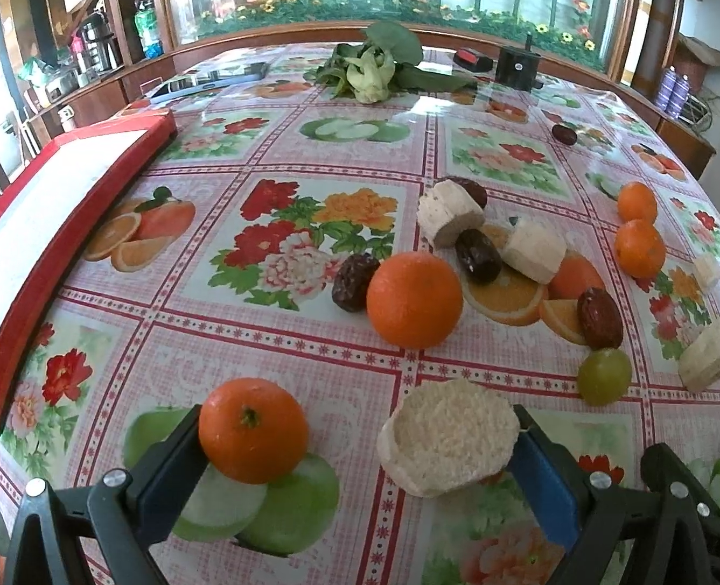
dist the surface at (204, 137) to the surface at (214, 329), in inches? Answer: Roughly 8 inches.
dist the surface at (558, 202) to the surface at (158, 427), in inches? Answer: Roughly 10 inches.
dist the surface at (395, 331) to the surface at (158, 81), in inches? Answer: Roughly 61 inches.
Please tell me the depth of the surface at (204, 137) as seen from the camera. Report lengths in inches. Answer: Roughly 10 inches.
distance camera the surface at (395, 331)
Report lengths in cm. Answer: Roughly 11 centimetres.
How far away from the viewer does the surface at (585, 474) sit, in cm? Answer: Roughly 6 centimetres.
